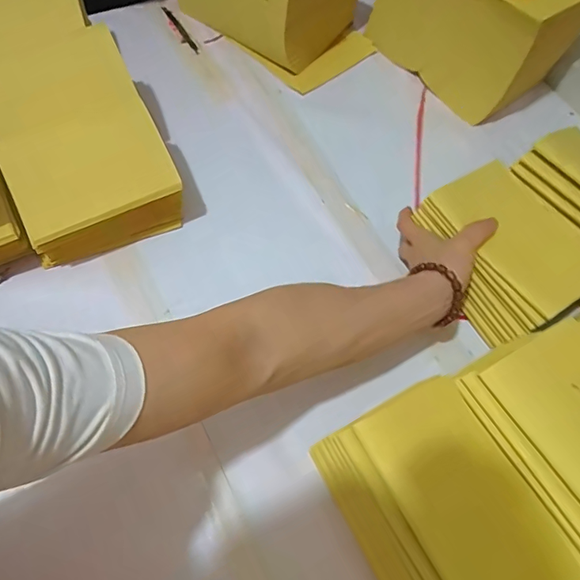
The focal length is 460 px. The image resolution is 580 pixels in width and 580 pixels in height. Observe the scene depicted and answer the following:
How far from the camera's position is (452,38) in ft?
2.085

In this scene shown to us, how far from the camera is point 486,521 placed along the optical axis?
0.370 m

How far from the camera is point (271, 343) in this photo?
1.033 feet

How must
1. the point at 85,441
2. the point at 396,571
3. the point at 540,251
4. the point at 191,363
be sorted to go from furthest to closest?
the point at 540,251
the point at 396,571
the point at 191,363
the point at 85,441

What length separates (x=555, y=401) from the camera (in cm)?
40.8

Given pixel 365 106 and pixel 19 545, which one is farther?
pixel 365 106

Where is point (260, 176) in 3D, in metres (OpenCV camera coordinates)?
(-0.046, -0.176, 0.694)

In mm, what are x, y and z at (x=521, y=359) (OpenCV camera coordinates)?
(188, 55, 409)

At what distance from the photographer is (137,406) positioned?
0.763 ft

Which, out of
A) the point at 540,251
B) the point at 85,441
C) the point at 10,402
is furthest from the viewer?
the point at 540,251

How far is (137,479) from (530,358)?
1.200ft

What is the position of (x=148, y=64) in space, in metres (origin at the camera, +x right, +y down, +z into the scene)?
(-0.223, -0.356, 0.680)

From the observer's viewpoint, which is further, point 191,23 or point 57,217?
point 191,23

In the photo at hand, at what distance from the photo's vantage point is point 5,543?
1.295 feet

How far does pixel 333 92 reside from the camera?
67.1 centimetres

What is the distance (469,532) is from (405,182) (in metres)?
0.457

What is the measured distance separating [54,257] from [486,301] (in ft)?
1.503

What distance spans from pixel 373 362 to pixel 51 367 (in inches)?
13.70

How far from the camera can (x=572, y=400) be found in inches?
16.02

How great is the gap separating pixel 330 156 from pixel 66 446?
57.5cm

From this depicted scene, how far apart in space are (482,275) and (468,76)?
324 millimetres

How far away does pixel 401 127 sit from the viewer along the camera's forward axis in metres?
0.669

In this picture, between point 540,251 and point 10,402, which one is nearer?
point 10,402
